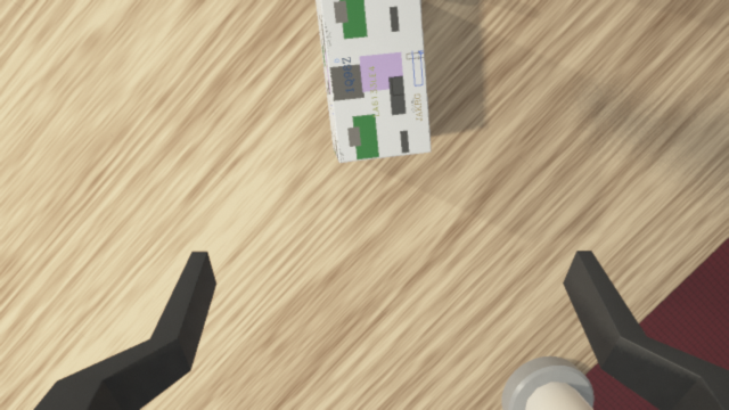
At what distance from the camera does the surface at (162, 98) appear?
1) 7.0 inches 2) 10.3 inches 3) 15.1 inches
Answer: 3
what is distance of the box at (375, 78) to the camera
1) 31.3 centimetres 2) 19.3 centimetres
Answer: 1
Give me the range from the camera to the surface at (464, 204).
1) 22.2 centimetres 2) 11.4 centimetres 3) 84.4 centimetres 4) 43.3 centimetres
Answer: 4
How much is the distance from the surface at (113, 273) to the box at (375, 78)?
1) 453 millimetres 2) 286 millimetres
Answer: 2
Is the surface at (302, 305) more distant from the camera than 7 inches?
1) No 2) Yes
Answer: 2
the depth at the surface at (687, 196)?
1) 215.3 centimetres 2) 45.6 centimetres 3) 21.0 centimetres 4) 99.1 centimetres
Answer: 2
